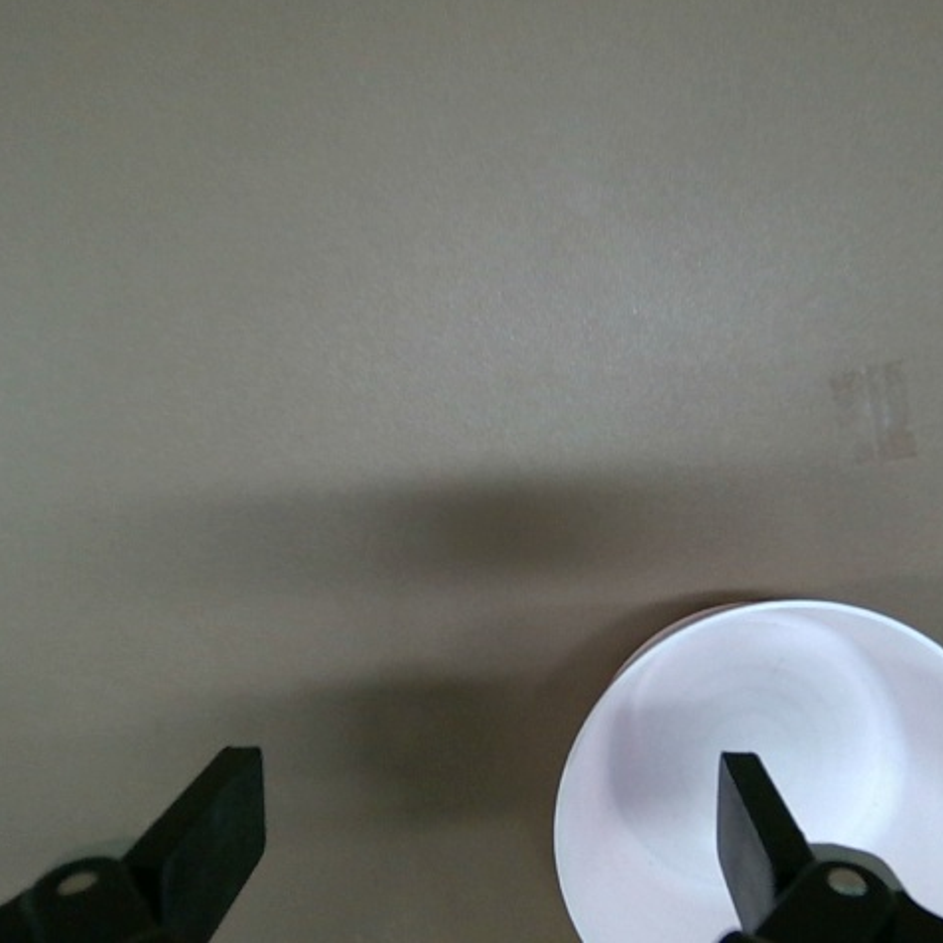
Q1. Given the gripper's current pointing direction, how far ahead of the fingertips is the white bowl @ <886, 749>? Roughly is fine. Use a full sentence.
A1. Projected onto the approach axis, the distance from the fingertips to the white bowl @ <886, 749> comes to 6cm.

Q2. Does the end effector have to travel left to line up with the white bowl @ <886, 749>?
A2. No.

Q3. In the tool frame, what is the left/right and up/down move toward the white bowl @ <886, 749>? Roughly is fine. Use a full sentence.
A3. To center the white bowl @ <886, 749> on the tool axis, the gripper moves 11cm to the right and 3cm down.

